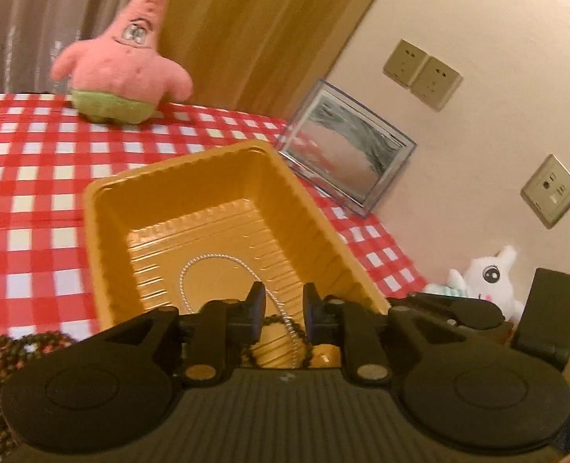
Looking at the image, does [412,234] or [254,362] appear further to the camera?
[412,234]

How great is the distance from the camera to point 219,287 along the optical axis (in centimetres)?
28.0

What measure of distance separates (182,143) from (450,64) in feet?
1.696

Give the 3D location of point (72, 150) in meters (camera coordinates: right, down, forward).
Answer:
(-0.302, -0.110, 0.322)

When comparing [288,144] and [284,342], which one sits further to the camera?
[288,144]

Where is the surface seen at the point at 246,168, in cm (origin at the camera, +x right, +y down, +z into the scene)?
(-4.4, -7.2, 32.8)

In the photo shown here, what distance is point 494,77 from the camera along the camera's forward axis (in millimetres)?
360

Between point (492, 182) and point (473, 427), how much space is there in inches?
19.51

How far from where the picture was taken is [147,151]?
1.305 feet

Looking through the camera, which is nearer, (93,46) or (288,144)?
(93,46)

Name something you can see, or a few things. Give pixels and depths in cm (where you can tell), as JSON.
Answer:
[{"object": "gold tray", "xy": [110, 220], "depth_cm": 26.7}, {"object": "dark bead string", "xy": [273, 319]}]

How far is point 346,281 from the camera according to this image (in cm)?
24.2

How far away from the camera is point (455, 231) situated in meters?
0.463

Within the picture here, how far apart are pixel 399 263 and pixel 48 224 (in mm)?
541

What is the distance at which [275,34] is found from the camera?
512mm

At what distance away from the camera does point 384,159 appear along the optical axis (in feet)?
1.620

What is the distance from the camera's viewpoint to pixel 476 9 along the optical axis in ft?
1.127

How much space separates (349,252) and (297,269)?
69 mm
